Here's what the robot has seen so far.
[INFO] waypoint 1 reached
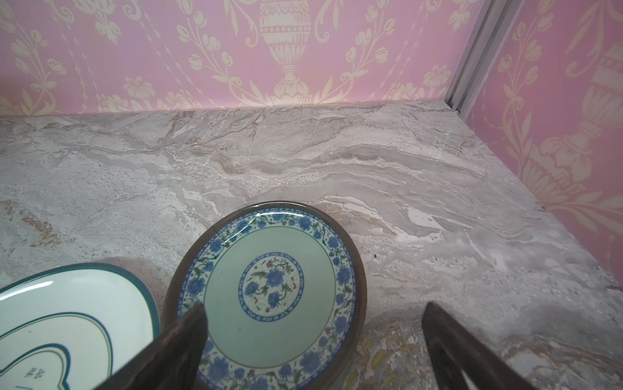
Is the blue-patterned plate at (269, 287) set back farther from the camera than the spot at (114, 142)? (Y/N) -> N.
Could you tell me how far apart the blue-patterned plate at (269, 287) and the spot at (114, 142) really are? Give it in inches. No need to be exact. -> 13
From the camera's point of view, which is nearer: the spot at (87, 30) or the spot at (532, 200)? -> spot at (532, 200)
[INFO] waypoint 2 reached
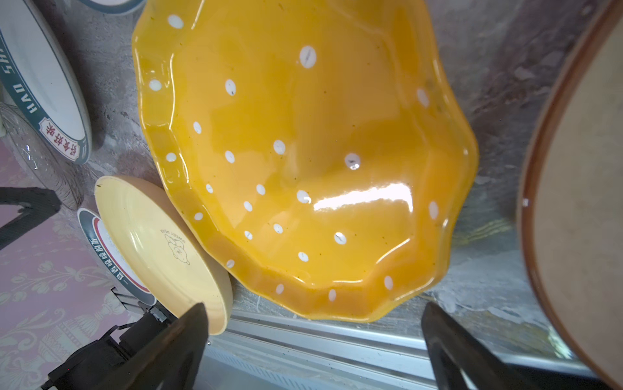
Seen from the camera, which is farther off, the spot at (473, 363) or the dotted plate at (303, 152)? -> dotted plate at (303, 152)
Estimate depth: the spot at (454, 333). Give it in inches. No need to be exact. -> 3
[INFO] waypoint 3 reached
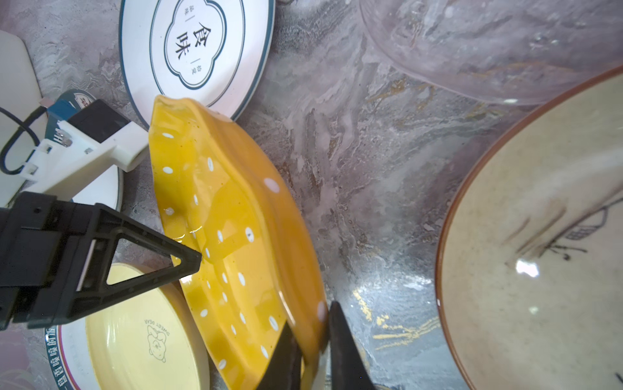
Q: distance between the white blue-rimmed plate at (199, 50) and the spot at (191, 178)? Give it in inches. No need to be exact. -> 4
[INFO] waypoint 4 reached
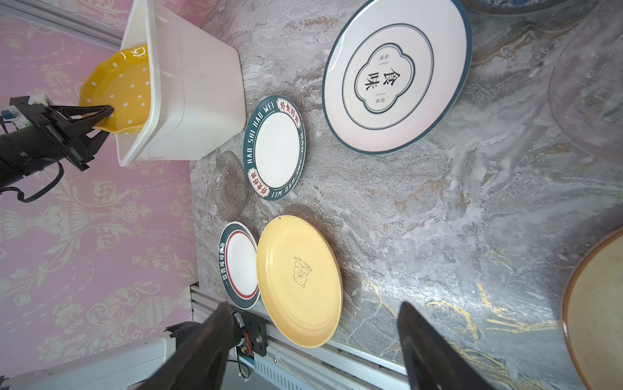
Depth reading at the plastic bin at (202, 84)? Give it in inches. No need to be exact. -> 16
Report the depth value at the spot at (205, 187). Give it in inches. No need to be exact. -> 25
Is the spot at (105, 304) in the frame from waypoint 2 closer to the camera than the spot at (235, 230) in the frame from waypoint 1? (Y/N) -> N.
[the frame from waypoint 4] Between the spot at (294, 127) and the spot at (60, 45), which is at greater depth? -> spot at (60, 45)
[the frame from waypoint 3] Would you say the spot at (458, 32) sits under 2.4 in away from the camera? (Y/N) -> N.
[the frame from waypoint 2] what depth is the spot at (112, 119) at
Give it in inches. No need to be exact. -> 8
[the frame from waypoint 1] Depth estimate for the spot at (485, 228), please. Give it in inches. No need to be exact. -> 9
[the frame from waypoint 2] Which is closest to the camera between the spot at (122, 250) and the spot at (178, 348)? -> spot at (178, 348)
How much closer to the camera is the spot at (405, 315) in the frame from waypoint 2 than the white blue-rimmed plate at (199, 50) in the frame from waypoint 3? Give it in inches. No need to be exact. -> 2
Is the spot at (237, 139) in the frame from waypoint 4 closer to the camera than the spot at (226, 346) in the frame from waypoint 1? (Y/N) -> N.
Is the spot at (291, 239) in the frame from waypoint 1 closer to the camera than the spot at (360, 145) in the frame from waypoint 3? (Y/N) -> N.
